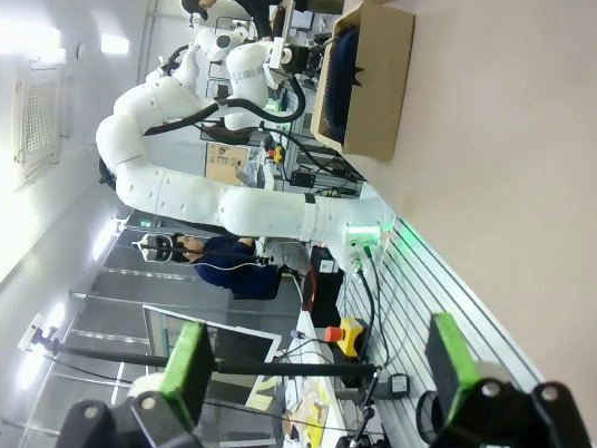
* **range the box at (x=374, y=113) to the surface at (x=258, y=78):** 0.525 meters
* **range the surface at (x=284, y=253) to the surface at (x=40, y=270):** 1.997 meters
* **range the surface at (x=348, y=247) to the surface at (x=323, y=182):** 1.762 meters
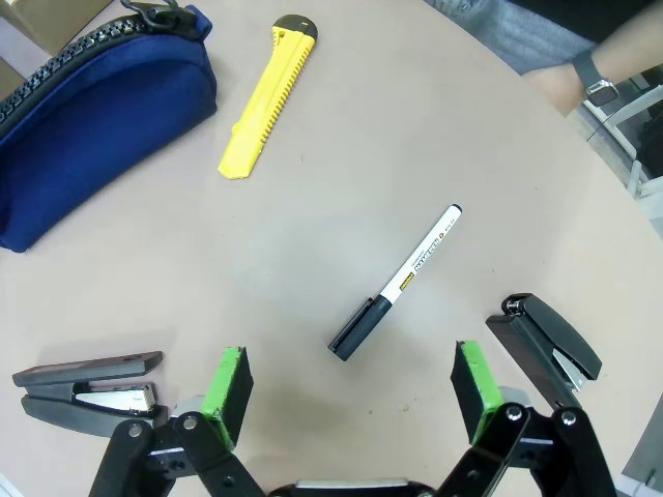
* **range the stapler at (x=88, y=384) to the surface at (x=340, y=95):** 0.281 meters
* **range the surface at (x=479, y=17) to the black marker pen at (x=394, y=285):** 0.322 meters
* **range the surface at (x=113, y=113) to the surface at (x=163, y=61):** 0.046 meters
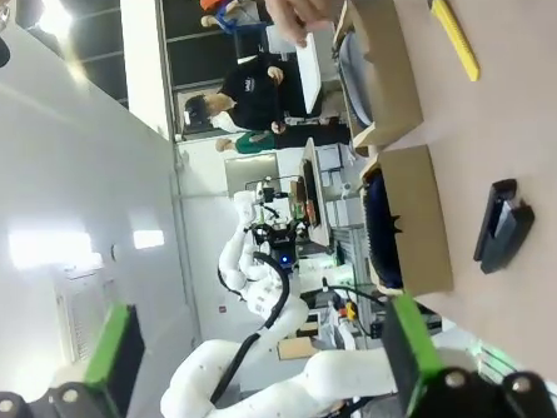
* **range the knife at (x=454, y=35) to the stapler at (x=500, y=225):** 0.238 meters
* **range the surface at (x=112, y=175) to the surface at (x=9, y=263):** 1.723 meters
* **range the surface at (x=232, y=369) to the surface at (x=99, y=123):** 3.166 meters
